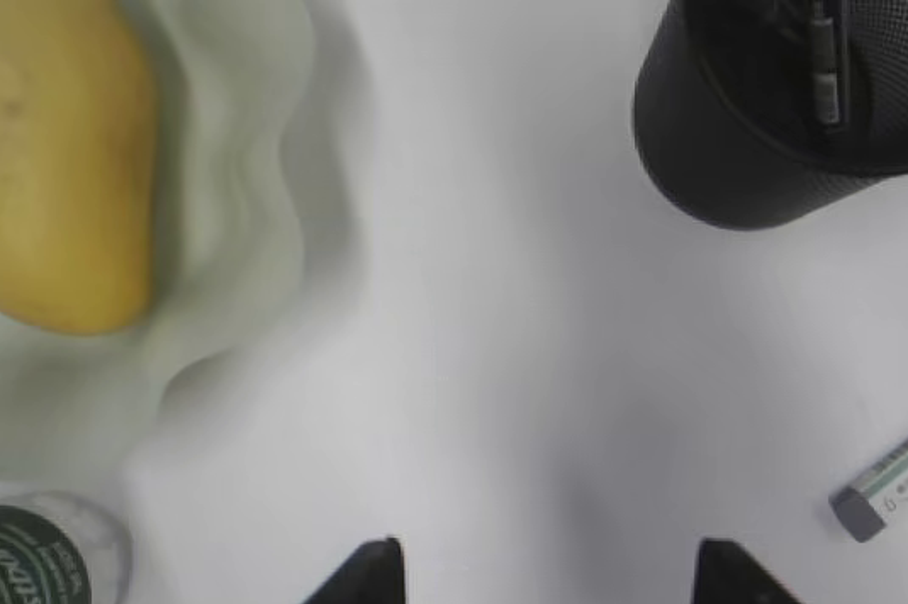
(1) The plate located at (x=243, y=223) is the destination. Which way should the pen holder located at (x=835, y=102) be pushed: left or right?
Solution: left
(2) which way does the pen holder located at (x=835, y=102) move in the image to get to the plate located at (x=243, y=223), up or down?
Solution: down
